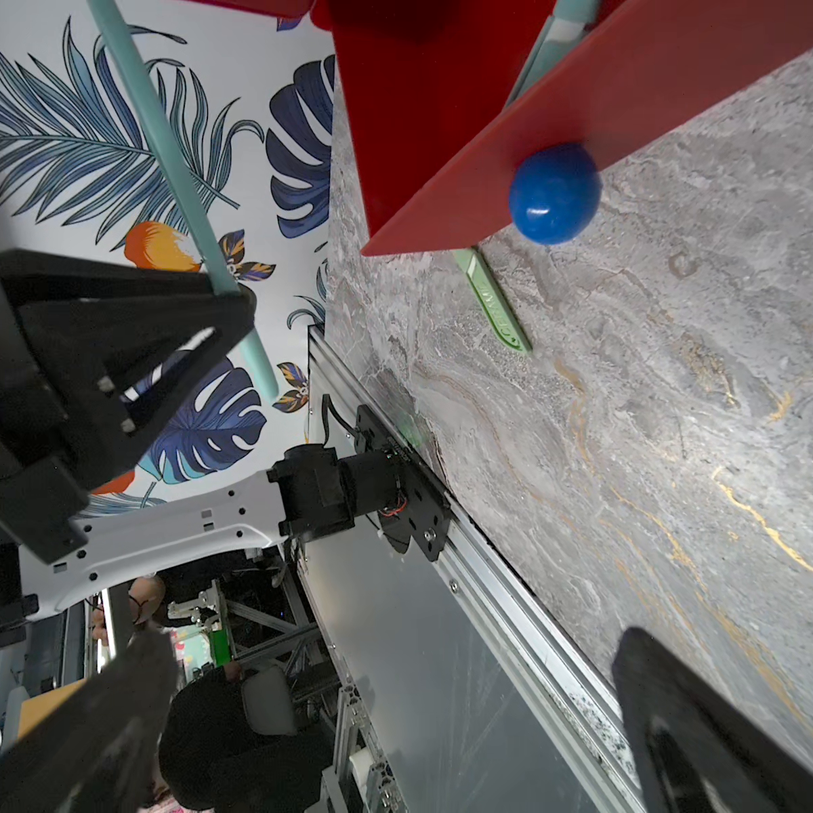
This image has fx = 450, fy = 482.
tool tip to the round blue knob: 5.2 inches
